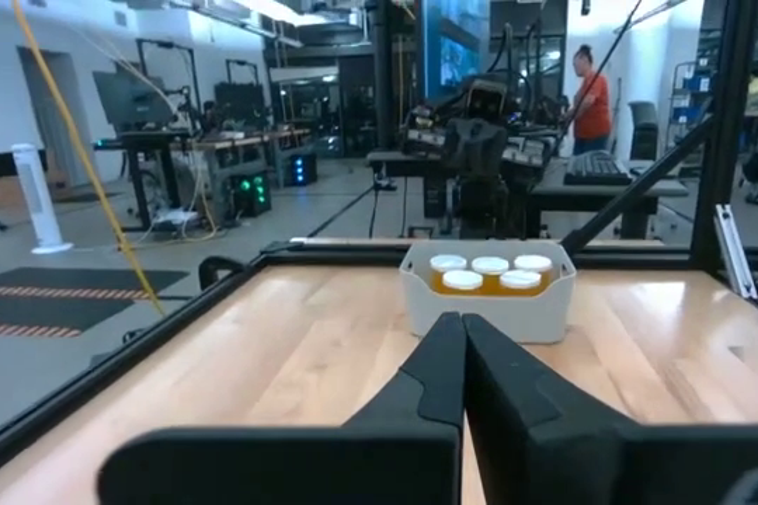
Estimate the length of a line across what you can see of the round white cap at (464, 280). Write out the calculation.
Actual span ≈ 4.4 cm
Edge pixels: (442, 280), (482, 280)
Span in pixels = 482 − 442 = 40 px
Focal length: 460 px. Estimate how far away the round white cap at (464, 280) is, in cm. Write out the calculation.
Depth = focal length × actual span / span in pixels = 460 × 4.4 / 40 = 50.6 cm
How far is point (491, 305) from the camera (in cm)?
48.8
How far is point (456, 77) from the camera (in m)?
1.297
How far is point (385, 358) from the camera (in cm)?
48.2
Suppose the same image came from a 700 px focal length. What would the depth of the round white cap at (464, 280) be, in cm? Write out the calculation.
Depth = focal length × actual span / span in pixels = 700 × 4.4 / 40 = 77.0 cm
